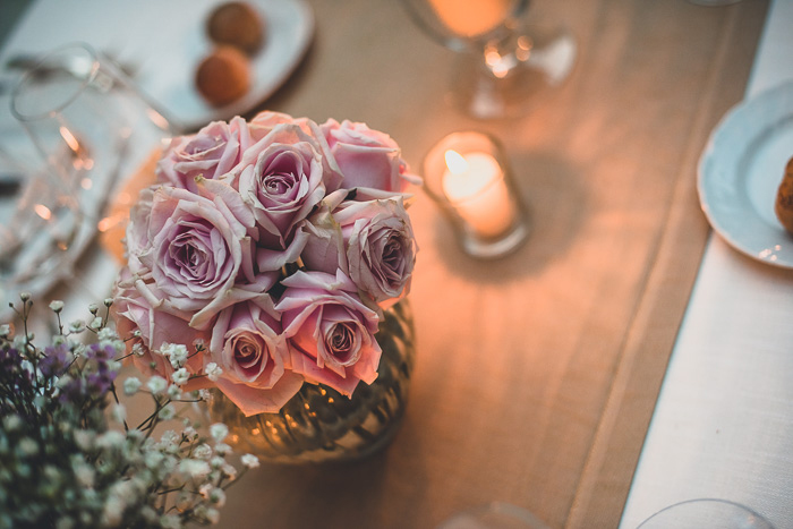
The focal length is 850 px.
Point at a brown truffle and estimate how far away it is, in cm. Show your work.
Pixel: (223, 76)
Endpoints: (209, 102), (238, 50)
Apparent size = √((238 − 209)² + (102 − 50)²) = 60 px
True size ≈ 4.9 cm
Distance = focal length × true size / apparent size = 850 × 4.9 / 60 = 69.4 cm
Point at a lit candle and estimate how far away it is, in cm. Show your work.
Pixel: (478, 192)
Endpoints: (451, 150), (502, 232)
Apparent size = √((502 − 451)² + (232 − 150)²) = 97 px
True size ≈ 6.5 cm
Distance = focal length × true size / apparent size = 850 × 6.5 / 97 = 57.0 cm
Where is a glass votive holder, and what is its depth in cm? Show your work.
Pixel: (476, 194)
Endpoints: (448, 136), (505, 254)
Apparent size = √((505 − 448)² + (254 − 136)²) = 131 px
True size ≈ 9.0 cm
Distance = focal length × true size / apparent size = 850 × 9.0 / 131 = 58.4 cm
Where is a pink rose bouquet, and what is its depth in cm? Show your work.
Pixel: (267, 257)
Endpoints: (143, 368), (394, 144)
Apparent size = √((394 − 143)² + (368 − 144)²) = 336 px
True size ≈ 16.7 cm
Distance = focal length × true size / apparent size = 850 × 16.7 / 336 = 42.2 cm
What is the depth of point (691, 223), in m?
0.548
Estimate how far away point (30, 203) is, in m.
0.695
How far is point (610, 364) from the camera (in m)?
0.523
